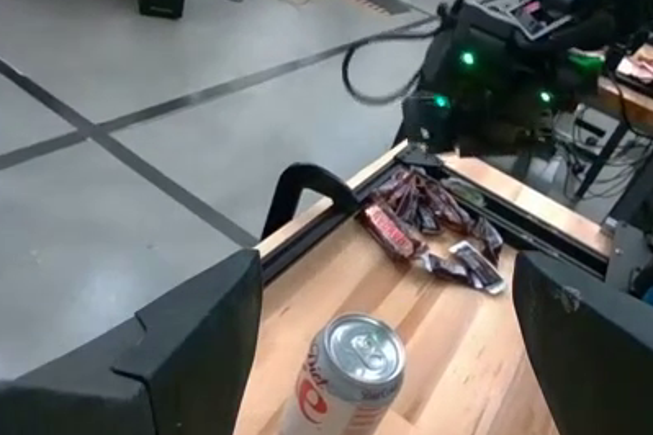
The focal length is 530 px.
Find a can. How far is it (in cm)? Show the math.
Position in the image: (351, 372)
Endpoints: (297, 380), (382, 417)
Span in pixels = sqrt((382 - 297)**2 + (417 - 380)**2) = 93 px
Physical span ~ 6.0 cm
Distance from the camera = focal length * physical span / span in pixels = 530 * 6.0 / 93 = 34.2 cm
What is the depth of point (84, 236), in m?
1.658
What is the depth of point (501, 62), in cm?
45.3
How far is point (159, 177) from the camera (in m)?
2.000
